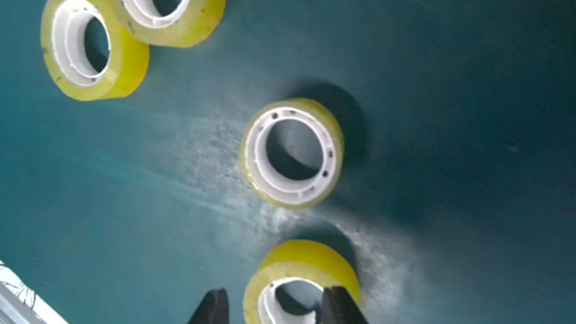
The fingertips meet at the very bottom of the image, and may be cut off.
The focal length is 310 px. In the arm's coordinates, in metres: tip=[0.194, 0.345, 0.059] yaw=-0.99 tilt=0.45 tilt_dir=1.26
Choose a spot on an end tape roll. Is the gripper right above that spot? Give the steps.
End tape roll: pixel (298, 260)
Spot straight below the gripper: (291, 267)
Gap right in the image ≈ 0.002 m
Gap up in the image ≈ 0.002 m
Image right, in the arm's axes = (cos(yaw), sin(yaw)) = (cos(-0.99), sin(-0.99)) = (0.549, -0.836)
Image up, in the arm's axes = (-sin(yaw), cos(yaw)) = (0.836, 0.549)
Move = gap right × image right + gap up × image up = 0.002 × (0.549, -0.836) + 0.002 × (0.836, 0.549) = (0.003, -0.001) m
New position = tip + move = (0.194, 0.345) + (0.003, -0.001) = (0.197, 0.344) m
Length of the move = √(0.003² + (-0.001)²) = 0.003 m
Lined up (within 0.02 m)? 0.003 < 0.02, so yes
